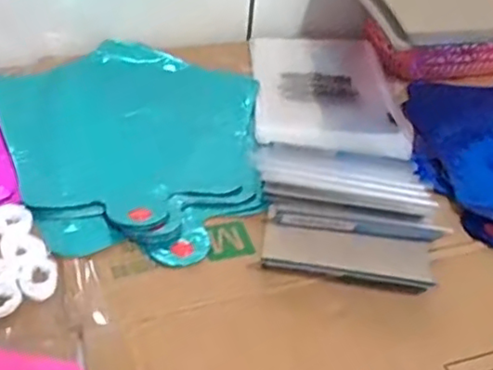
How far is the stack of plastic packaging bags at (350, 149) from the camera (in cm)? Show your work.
Edges: (348, 40), (350, 279)
Real size ≈ 20.8 cm
Size in the image = √((350 - 348)² + (279 - 40)²) = 239 px
Focal length ≈ 630 px
Distance = focal length · real size / size in the image = 630 · 20.8 / 239 = 54.8 cm
